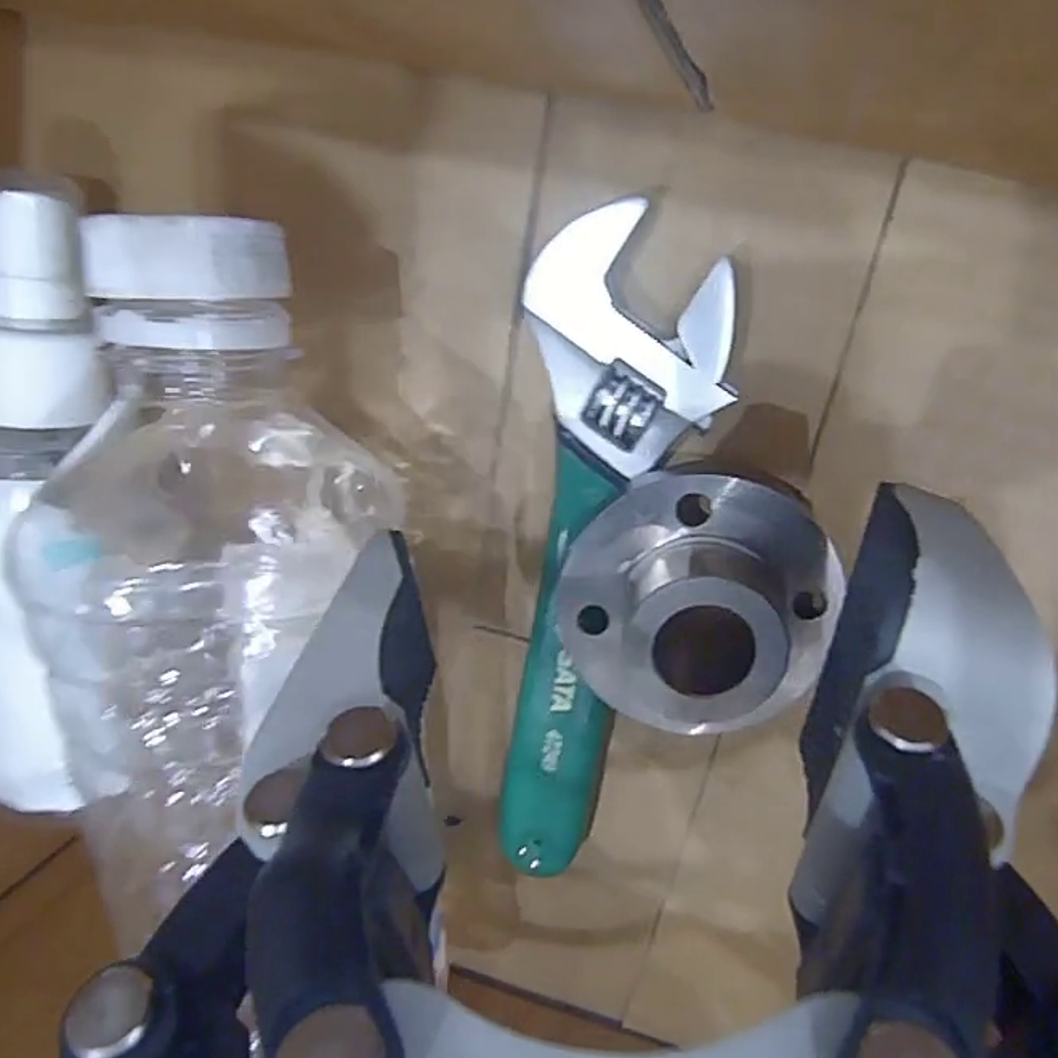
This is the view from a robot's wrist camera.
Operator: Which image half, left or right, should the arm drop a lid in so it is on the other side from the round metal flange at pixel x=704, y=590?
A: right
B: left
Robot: B: left
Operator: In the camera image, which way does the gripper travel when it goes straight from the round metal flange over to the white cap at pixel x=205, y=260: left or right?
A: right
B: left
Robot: B: left
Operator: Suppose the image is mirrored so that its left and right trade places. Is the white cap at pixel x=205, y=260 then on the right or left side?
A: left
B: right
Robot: B: right
